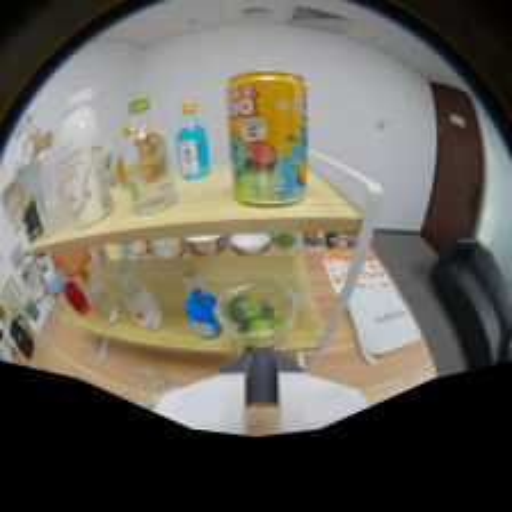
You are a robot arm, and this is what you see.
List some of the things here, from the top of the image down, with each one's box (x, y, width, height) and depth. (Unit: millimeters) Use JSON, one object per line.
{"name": "yellow beverage can", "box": [226, 71, 83, 135], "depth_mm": 102}
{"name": "clear glass bottle", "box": [123, 98, 55, 117], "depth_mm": 120}
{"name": "clear glass bottle", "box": [176, 103, 34, 78], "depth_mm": 189}
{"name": "green lime", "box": [274, 233, 23, 16], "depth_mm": 630}
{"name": "clear glass bottle", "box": [119, 267, 46, 64], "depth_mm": 209}
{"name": "clear glass bottle", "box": [183, 270, 39, 68], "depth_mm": 205}
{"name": "clear glass bottle", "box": [78, 270, 43, 55], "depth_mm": 219}
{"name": "clear drinking glass", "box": [128, 368, 50, 43], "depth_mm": 228}

